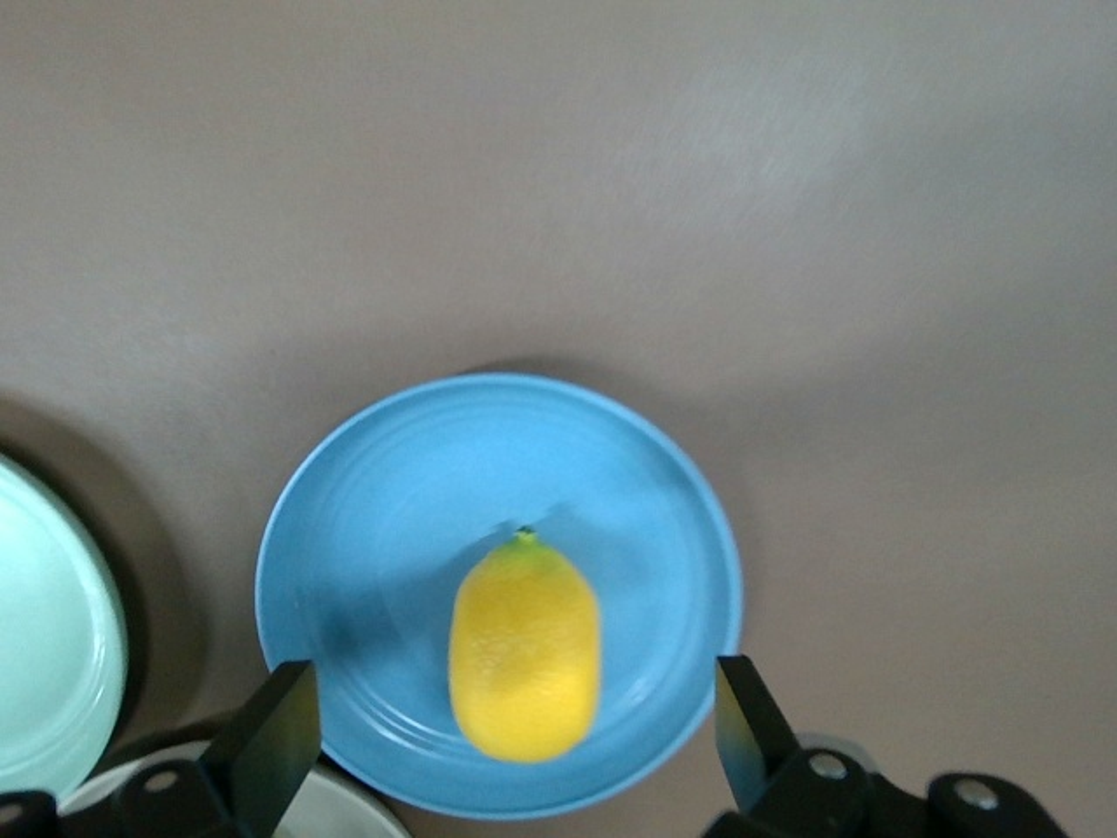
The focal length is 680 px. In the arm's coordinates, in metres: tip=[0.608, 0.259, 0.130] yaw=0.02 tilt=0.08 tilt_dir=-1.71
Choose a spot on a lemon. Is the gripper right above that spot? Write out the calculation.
Lemon: at (526, 632)
Spot straight below the gripper: (537, 509)
Offset right in the image ≈ -0.003 m
Offset up in the image ≈ -0.028 m
Image right, in the arm's axes = (cos(yaw), sin(yaw)) = (cos(0.02), sin(0.02)) = (1.000, 0.020)
Image up, in the arm's axes = (-sin(yaw), cos(yaw)) = (-0.020, 1.000)
Move = offset right × image right + offset up × image up = -0.003 × (1.000, 0.020) + (-0.028) × (-0.020, 1.000) = (-0.002, -0.028) m
Goal = tip + move = (0.608, 0.259) + (-0.002, -0.028) = (0.606, 0.231) m
Length of the move = √((-0.002)² + (-0.028)²) = 0.028 m
Lined up (within 0.02 m)? 0.028 ≥ 0.02, so no
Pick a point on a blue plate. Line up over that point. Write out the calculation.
Blue plate: at (431, 475)
Spot straight below the gripper: (537, 509)
Offset right in the image ≈ -0.043 m
Offset up in the image ≈ 0.016 m
Image right, in the arm's axes = (cos(yaw), sin(yaw)) = (cos(0.02), sin(0.02)) = (1.000, 0.020)
Image up, in the arm's axes = (-sin(yaw), cos(yaw)) = (-0.020, 1.000)
Move = offset right × image right + offset up × image up = -0.043 × (1.000, 0.020) + 0.016 × (-0.020, 1.000) = (-0.043, 0.015) m
Goal = tip + move = (0.608, 0.259) + (-0.043, 0.015) = (0.565, 0.274) m
Length of the move = √((-0.043)² + 0.015²) = 0.046 m
Lined up already (within 0.02 m)? 0.046 ≥ 0.02, so no
